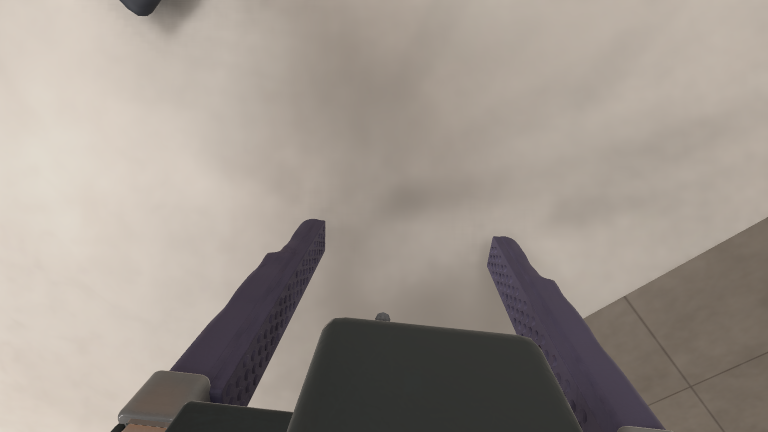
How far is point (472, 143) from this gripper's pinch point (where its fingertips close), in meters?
0.066

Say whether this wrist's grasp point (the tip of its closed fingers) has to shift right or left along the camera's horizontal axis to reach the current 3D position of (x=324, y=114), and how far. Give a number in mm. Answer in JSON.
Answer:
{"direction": "left", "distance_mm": 43}

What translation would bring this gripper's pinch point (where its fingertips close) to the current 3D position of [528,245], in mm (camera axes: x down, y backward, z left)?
(4, -34, -75)

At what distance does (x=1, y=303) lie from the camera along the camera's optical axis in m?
0.247

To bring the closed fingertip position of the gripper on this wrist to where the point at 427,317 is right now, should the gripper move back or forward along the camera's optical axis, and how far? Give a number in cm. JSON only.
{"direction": "forward", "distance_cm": 5.8}

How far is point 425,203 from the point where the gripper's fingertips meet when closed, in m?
0.038

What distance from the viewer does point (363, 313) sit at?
228 millimetres

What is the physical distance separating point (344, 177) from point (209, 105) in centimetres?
8.3

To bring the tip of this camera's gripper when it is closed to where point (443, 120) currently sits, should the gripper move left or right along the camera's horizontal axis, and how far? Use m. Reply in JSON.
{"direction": "right", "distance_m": 0.020}

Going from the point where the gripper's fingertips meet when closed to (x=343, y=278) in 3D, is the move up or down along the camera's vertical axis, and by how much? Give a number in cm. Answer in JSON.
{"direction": "down", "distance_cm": 2.7}

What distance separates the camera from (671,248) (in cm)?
19.6

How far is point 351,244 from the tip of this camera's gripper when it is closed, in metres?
0.053

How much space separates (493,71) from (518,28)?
0.021 meters

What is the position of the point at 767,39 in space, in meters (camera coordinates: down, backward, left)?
(-0.082, -0.157, -0.178)

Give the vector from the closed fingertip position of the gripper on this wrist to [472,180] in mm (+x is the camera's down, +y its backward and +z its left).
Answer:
(-33, -23, -38)

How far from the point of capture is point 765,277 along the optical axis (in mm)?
1098

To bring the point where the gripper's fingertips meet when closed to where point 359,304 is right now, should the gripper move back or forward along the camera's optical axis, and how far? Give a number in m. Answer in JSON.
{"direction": "forward", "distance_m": 0.058}

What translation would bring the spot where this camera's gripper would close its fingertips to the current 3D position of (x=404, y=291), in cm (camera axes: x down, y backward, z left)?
(3.6, -5.2, -0.2)

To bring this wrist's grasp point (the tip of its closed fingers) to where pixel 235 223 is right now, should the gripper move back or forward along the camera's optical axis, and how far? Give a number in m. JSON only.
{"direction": "forward", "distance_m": 0.043}

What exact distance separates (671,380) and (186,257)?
170.6 centimetres
